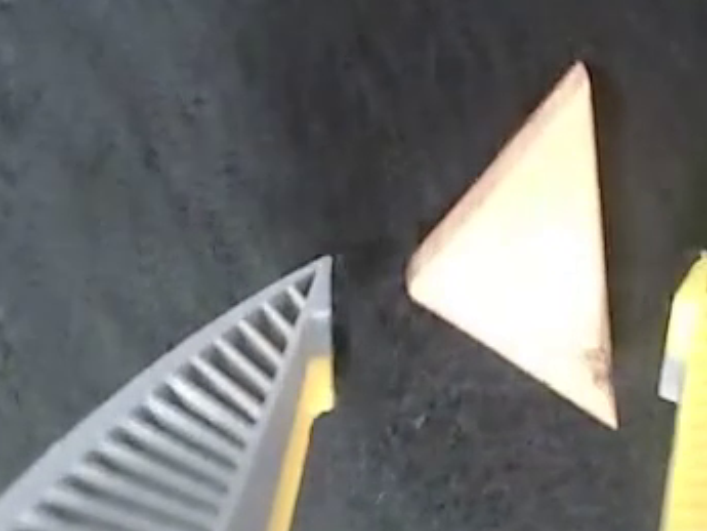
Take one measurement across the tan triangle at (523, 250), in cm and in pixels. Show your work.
Actual size ≈ 2.4 cm
Opposite edges: (410, 259), (604, 245)
Size in the image = √((604 - 410)² + (259 - 245)²) = 195 px
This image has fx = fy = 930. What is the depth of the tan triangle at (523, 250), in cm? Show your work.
Distance = focal length × actual size / size in the image = 930 × 2.4 / 195 = 11.4 cm
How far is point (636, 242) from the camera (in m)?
0.12
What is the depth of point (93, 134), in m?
0.11
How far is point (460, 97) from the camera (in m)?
0.11
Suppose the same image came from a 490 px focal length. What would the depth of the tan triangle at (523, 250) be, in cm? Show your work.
Distance = focal length × actual size / size in the image = 490 × 2.4 / 195 = 6.0 cm
